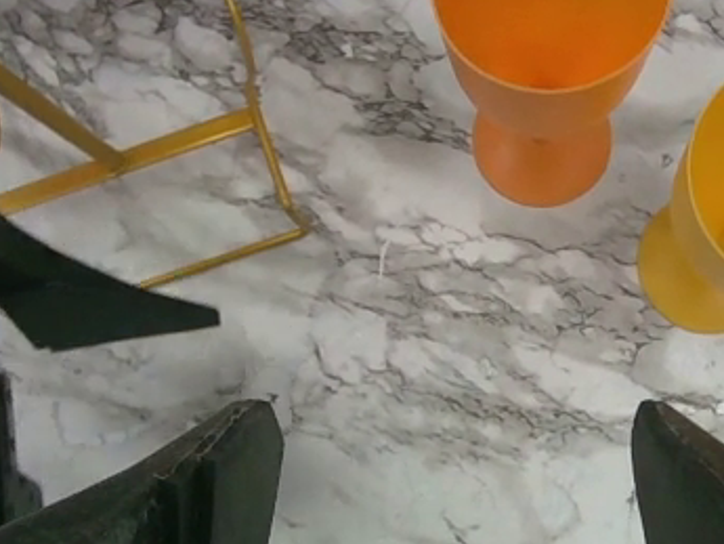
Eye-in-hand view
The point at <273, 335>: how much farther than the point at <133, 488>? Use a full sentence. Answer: How much farther the point at <273, 335> is than the point at <133, 488> from the camera: 348mm.
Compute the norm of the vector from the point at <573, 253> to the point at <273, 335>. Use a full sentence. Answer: The direct distance between the point at <573, 253> and the point at <273, 335> works out to 166mm.
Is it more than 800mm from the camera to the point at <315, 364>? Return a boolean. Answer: False
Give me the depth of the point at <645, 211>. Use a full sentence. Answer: Measured from the camera, the point at <645, 211> is 423mm away.
